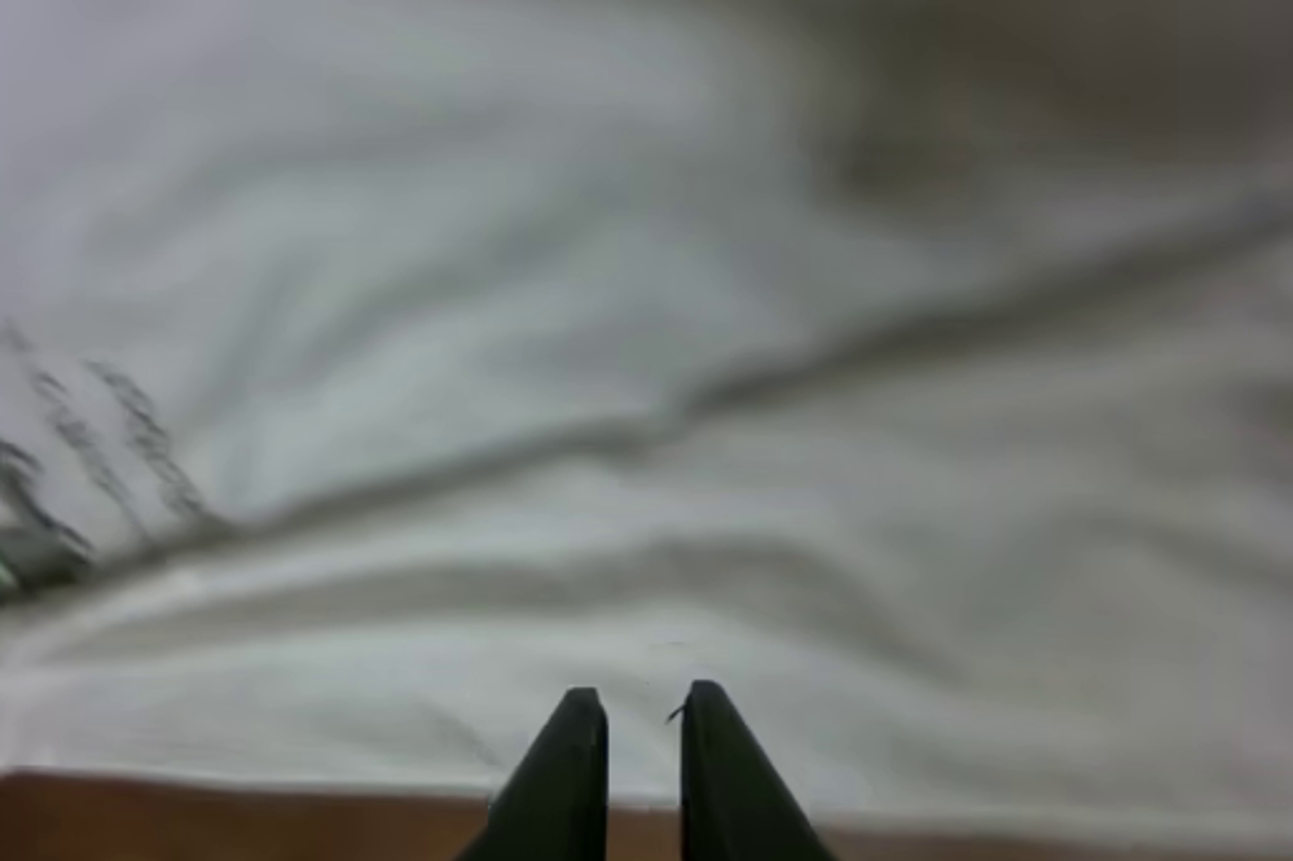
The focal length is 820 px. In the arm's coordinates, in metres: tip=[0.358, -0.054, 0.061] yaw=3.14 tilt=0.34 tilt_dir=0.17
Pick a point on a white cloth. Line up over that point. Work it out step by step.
White cloth: pixel (969, 469)
Spot straight below the gripper: (770, 461)
Error right in the image: about 0.035 m
Error up in the image: about 0.005 m
Image right, in the arm's axes = (cos(yaw), sin(yaw)) = (cos(3.14), sin(3.14)) = (-1.000, 0.002)
Image up, in the arm's axes = (-sin(yaw), cos(yaw)) = (-0.002, -1.000)
Move = error right * image right + error up * image up = 0.035 * (-1.000, 0.002) + 0.005 * (-0.002, -1.000) = (-0.035, -0.005) m
Target = tip + move = (0.358, -0.054) + (-0.035, -0.005) = (0.323, -0.059) m
Distance to move = sqrt((-0.035)^2 + (-0.005)^2) = 0.035 m
Lined up before the move (within 0.02 m)? 0.035 >= 0.02, so no
